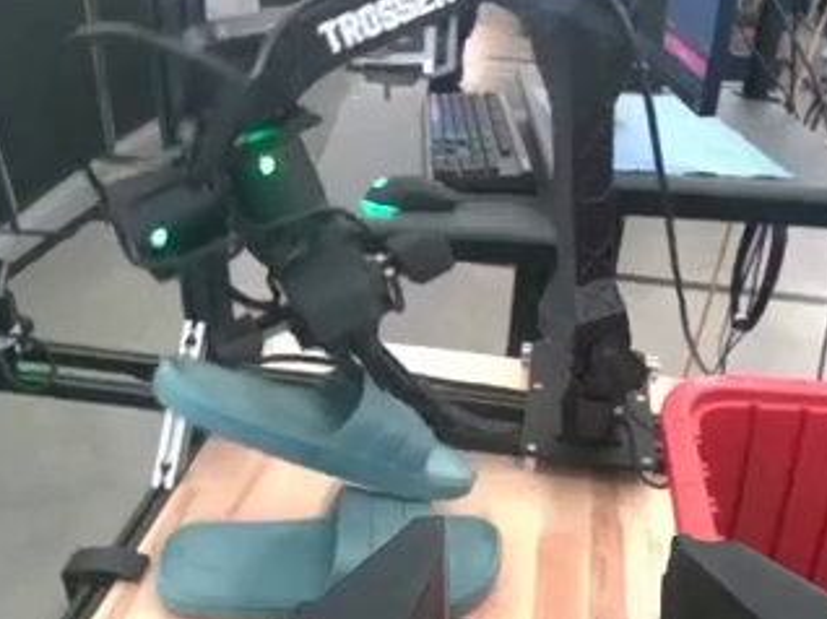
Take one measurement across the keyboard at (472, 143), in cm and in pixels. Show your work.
Real size: about 14.4 cm
Endpoints: (427, 143), (521, 143)
Apparent size = 521 - 427 = 94 px
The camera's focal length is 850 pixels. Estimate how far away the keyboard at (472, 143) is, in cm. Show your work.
Depth = focal length * real size / apparent size = 850 * 14.4 / 94 = 130.2 cm
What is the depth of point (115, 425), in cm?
217.8
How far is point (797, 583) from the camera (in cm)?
8.3
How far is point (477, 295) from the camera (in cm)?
290.0
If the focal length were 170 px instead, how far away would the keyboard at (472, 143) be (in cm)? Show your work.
Depth = focal length * real size / apparent size = 170 * 14.4 / 94 = 26.0 cm
